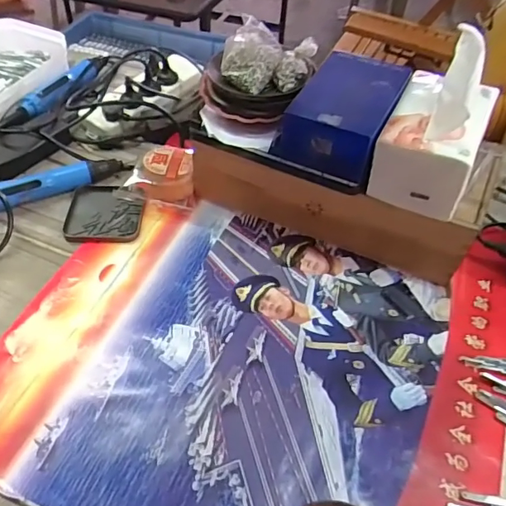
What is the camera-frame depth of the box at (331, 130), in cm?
53.4
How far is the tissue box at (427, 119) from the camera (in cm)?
49.4
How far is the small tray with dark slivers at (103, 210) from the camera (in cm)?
67.4
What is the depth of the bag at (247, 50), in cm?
54.0
